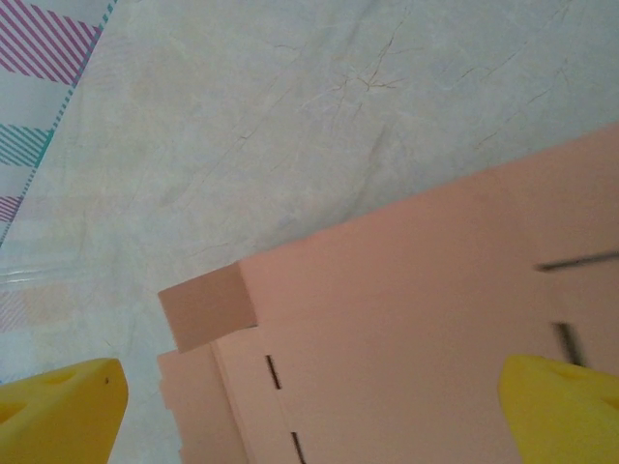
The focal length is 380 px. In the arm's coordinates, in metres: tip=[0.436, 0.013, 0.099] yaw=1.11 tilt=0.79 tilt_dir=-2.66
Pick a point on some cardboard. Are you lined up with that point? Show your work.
Cardboard: at (392, 314)
Where the gripper would land if it went straight down: (429, 316)
Gap right in the picture ≈ -0.016 m
Gap up in the picture ≈ -0.001 m
Picture right, in the arm's axes = (cos(yaw), sin(yaw)) = (cos(1.11), sin(1.11)) = (0.445, 0.896)
Picture up, in the arm's axes = (-sin(yaw), cos(yaw)) = (-0.896, 0.445)
Move = gap right × picture right + gap up × picture up = -0.016 × (0.445, 0.896) + (-0.001) × (-0.896, 0.445) = (-0.006, -0.015) m
New position = tip + move = (0.436, 0.013) + (-0.006, -0.015) = (0.430, -0.002) m
Distance to move = √((-0.006)² + (-0.015)²) = 0.016 m
Lined up (within 0.02 m)? 0.016 < 0.02, so yes
